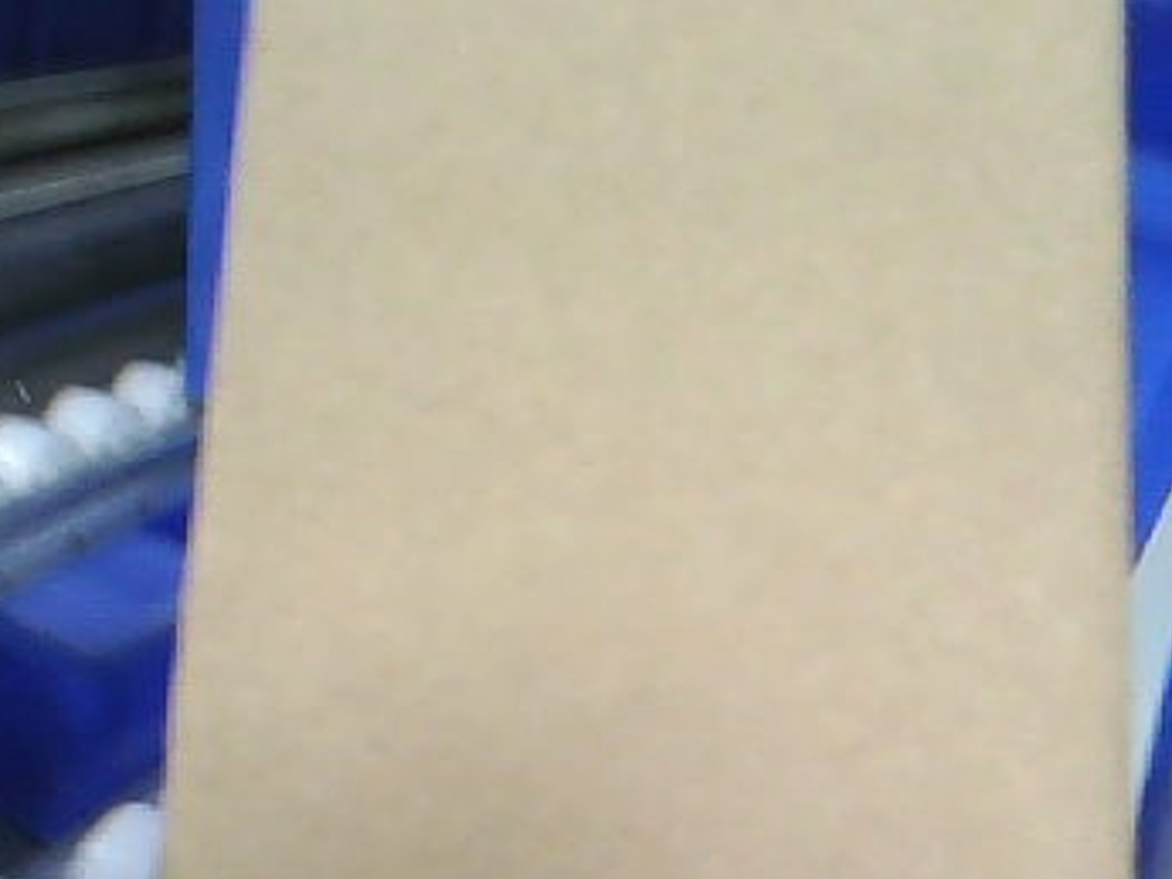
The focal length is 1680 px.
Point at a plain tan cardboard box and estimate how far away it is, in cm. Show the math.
Pixel: (653, 571)
Opposite edges: (174, 705), (1126, 705)
Size in pixels = 1126 − 174 = 952 px
Real size ≈ 5.1 cm
Depth = focal length × real size ÷ size in pixels = 1680 × 5.1 ÷ 952 = 9.0 cm
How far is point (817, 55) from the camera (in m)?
0.100
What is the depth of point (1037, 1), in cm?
10.2
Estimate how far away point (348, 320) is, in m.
0.095
